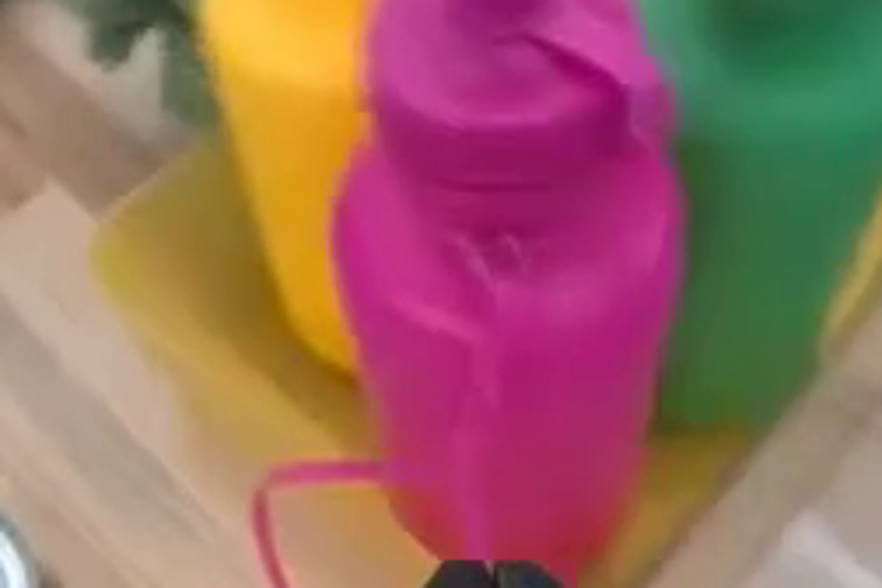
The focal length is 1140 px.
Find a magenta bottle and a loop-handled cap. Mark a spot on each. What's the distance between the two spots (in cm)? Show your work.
Magenta bottle: pixel (509, 211), depth ≈ 19.7 cm
Loop-handled cap: pixel (516, 89), depth ≈ 18.1 cm
Offset in the image plane ≈ 1.7 cm
Depth offset = 19.7 - 18.1 = 1.6 cm
Straight-line distance = √(offset in the image plane² + depth offset²) = √(1.7² + 1.6²) = 2.3 cm
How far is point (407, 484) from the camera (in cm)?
26.3
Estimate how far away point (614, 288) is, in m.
0.218
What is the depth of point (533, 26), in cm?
17.9
